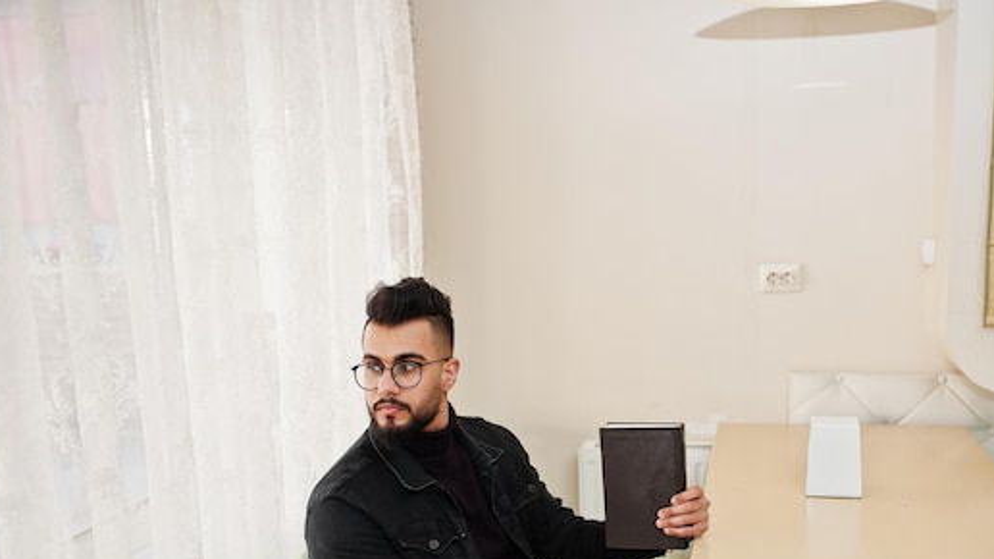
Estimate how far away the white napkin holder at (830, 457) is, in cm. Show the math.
Endpoints: (833, 416), (833, 498)
Actual size ≈ 17.3 cm
Apparent size = 498 − 416 = 82 px
Focal length ≈ 1050 px
Depth = focal length × actual size / apparent size = 1050 × 17.3 / 82 = 221.5 cm
